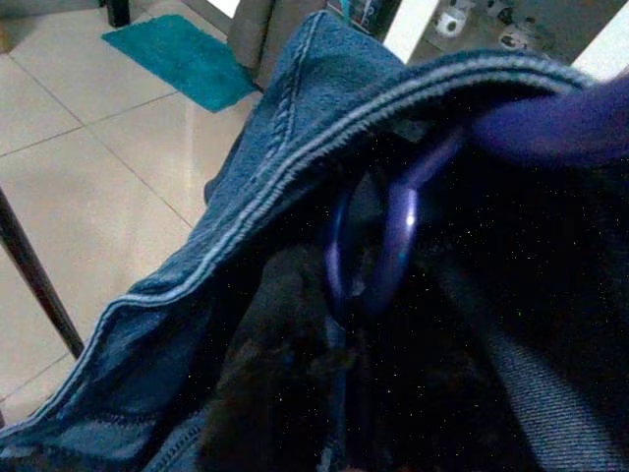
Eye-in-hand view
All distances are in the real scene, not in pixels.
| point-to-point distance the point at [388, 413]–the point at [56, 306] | 57.6 centimeters |
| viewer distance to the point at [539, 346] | 7.8 centimeters |
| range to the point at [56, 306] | 51.2 centimeters |
